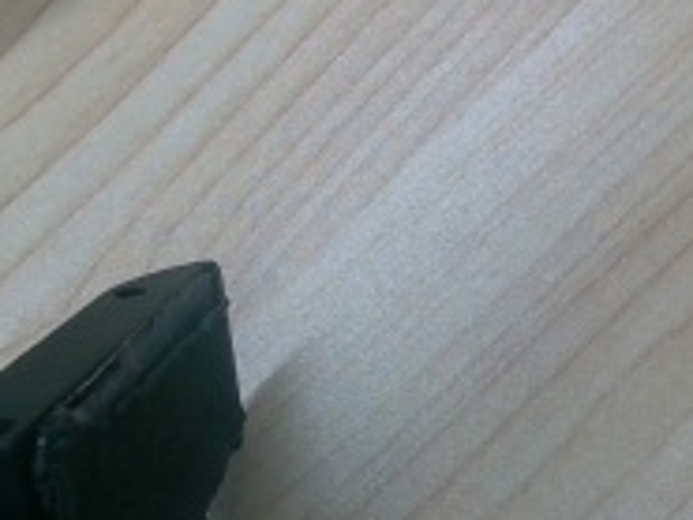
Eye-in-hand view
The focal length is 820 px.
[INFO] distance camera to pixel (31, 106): 13.4 cm
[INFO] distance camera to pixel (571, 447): 9.4 cm
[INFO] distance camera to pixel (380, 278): 11.0 cm
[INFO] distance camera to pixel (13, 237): 12.4 cm
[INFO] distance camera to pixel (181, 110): 12.9 cm
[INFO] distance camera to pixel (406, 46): 12.7 cm
